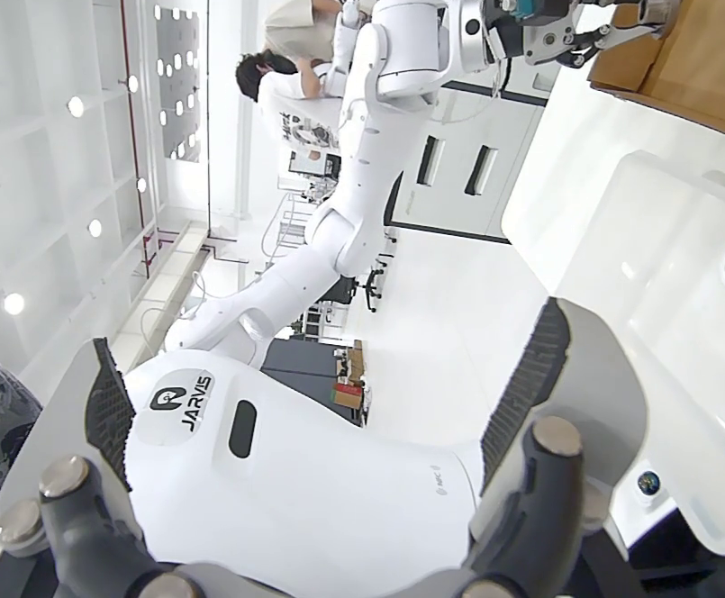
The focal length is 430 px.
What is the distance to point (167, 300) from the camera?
5.981 m

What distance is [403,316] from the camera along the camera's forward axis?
14.939 ft

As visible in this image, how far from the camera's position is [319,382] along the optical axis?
469.4cm

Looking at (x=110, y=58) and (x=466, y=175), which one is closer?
(x=466, y=175)

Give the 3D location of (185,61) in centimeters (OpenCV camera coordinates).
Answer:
(-245.3, -321.3, 579.5)

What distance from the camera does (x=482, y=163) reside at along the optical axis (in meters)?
1.071

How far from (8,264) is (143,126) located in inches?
111.88

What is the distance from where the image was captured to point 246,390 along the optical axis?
44.6 cm

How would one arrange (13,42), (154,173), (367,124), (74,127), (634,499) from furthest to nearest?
1. (154,173)
2. (74,127)
3. (13,42)
4. (634,499)
5. (367,124)

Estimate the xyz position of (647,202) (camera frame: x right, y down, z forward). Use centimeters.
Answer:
(29.8, -10.2, 47.0)

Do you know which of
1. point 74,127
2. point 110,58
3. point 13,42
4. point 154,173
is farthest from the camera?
point 154,173

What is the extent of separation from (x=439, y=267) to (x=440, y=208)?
2.799m

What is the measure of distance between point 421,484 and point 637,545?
2.343 ft

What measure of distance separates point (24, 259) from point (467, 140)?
4659 mm

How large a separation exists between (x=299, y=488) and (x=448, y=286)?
3.306 metres

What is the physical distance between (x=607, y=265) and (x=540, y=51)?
242mm

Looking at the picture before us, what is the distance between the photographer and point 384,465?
466 millimetres

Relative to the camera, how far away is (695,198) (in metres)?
0.458

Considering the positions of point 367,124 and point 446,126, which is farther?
point 446,126

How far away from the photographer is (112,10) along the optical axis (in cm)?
502.8

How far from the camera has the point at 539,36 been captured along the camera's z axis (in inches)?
17.75

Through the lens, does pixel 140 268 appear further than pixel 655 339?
Yes

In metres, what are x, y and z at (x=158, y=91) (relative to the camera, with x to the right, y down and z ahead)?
(-2.864, -2.853, 5.855)
